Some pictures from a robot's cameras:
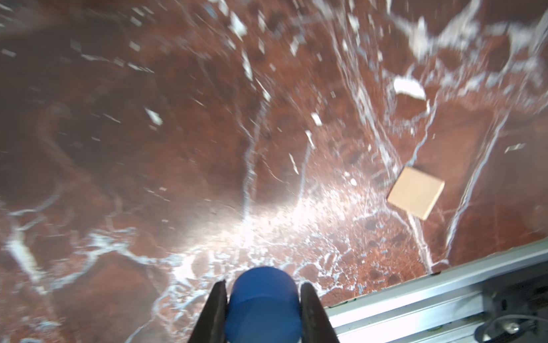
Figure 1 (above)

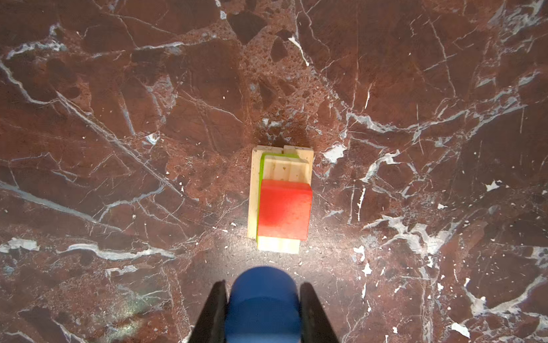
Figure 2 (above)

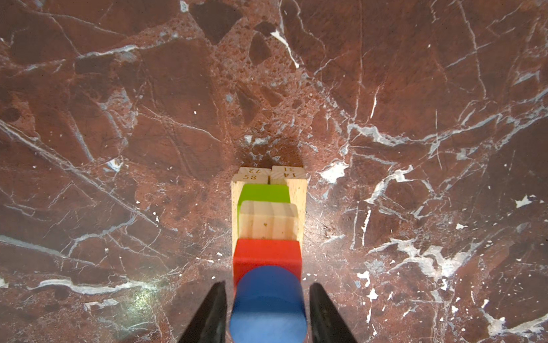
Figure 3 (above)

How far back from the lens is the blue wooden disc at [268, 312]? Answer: Somewhere near 0.084 meters.
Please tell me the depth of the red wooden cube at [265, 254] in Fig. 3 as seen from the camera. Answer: 0.100 meters, roughly.
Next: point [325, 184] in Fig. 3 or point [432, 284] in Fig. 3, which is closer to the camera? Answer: Point [325, 184] in Fig. 3 is closest.
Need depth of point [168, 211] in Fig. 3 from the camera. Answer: Point [168, 211] in Fig. 3 sits about 0.188 meters away.
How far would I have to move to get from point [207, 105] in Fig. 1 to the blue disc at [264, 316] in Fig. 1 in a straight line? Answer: About 0.130 meters.
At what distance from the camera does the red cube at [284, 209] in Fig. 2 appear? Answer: The depth is 0.131 meters.
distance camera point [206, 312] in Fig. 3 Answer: I'd estimate 0.076 meters.
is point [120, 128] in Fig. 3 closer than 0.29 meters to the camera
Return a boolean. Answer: true
